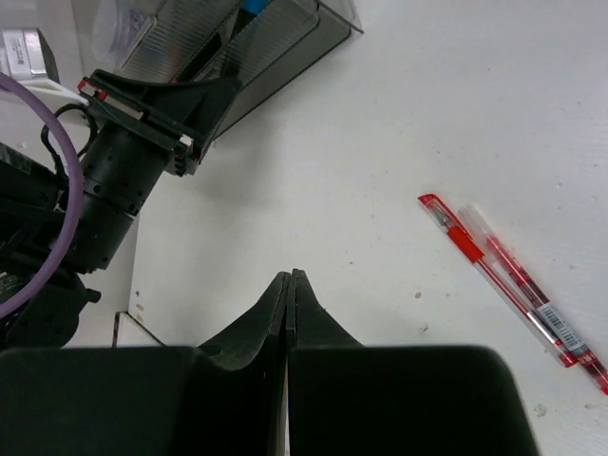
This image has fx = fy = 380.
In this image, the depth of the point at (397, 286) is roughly 31.5 cm.
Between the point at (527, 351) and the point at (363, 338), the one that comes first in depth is the point at (527, 351).
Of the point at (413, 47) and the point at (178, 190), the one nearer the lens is the point at (413, 47).
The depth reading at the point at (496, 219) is 26.4 cm.
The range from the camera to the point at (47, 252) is 26.1 cm.
